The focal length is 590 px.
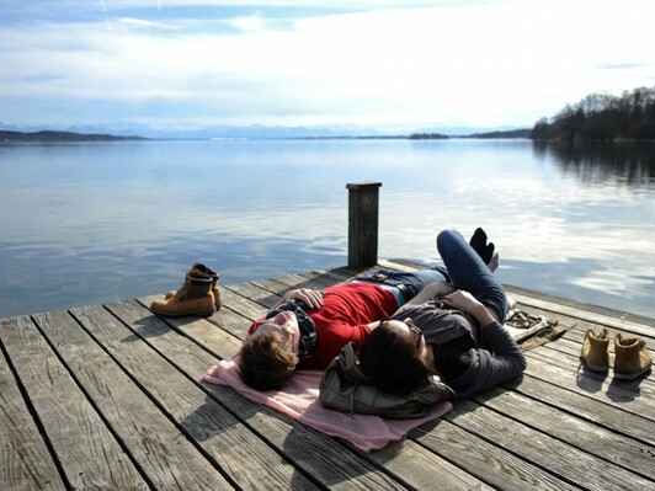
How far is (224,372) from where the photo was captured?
12.8 ft

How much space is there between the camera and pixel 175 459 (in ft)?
9.75

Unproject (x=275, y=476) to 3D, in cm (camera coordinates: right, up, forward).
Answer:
(-25, -110, 281)

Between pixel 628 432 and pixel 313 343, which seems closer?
pixel 628 432

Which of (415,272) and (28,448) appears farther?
(415,272)

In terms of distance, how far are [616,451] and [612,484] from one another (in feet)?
1.09

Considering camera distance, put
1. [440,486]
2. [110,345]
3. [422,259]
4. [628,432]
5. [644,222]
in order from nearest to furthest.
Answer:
[440,486], [628,432], [110,345], [422,259], [644,222]

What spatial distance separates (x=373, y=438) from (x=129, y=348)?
2.33 metres

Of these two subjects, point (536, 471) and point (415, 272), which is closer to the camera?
point (536, 471)

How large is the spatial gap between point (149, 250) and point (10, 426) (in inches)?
461

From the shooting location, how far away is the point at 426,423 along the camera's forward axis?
3.31 m

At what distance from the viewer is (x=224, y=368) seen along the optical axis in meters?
3.94

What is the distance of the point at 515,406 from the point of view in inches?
138

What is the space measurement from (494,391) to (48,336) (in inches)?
139

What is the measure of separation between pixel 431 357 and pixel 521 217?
17620 millimetres

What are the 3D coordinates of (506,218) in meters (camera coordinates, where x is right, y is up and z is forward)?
(5.89, 0.89, 19.53)

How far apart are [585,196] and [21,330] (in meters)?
25.3

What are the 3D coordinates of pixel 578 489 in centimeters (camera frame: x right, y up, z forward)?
(114, -111, 270)

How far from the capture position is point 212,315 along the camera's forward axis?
5.39 metres

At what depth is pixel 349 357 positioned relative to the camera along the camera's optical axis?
3.29 meters

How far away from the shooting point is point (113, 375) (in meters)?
4.03

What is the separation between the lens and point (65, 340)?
4.76 metres

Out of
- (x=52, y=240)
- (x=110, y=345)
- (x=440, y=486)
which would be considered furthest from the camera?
(x=52, y=240)
